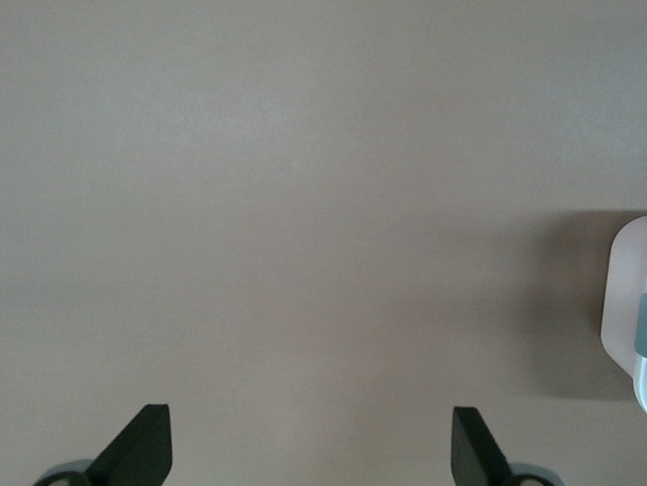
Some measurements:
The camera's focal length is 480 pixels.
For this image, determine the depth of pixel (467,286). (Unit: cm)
62 centimetres.
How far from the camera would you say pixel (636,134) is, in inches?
23 inches.
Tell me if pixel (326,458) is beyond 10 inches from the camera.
Yes.
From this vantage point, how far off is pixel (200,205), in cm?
63 centimetres.
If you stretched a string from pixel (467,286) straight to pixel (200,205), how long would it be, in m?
0.36 metres.
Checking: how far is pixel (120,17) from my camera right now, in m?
0.61 metres.
